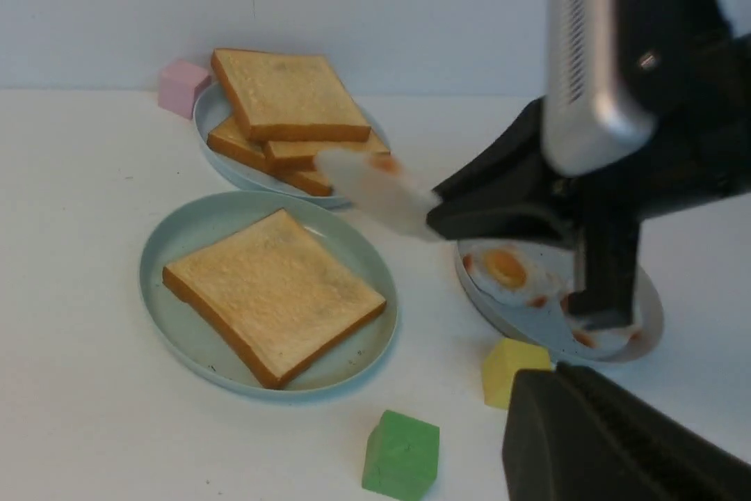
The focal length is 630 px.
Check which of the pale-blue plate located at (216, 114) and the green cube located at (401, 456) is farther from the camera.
I think the pale-blue plate.
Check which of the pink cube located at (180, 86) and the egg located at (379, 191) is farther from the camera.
I think the pink cube.
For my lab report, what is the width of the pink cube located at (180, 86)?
About 3.8 cm.
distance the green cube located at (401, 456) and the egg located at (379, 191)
My estimate is 14.7 cm.
